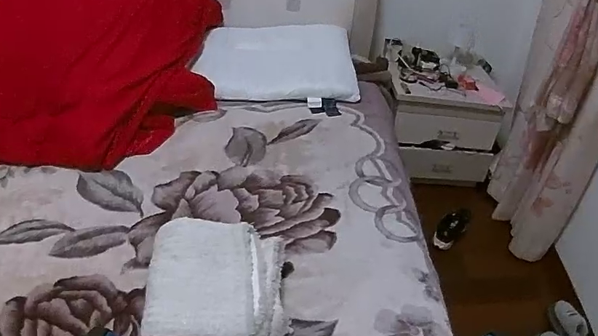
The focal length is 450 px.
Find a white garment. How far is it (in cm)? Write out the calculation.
Pixel: (215, 292)
Edges: (147, 278), (281, 288)
Size in the image = sqrt((281 - 147)**2 + (288 - 278)**2) = 134 px
Actual size ~ 25.2 cm
Depth = focal length * actual size / size in the image = 450 * 25.2 / 134 = 84.6 cm
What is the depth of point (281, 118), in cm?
137.7
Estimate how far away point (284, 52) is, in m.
1.507
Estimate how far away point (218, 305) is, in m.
0.761
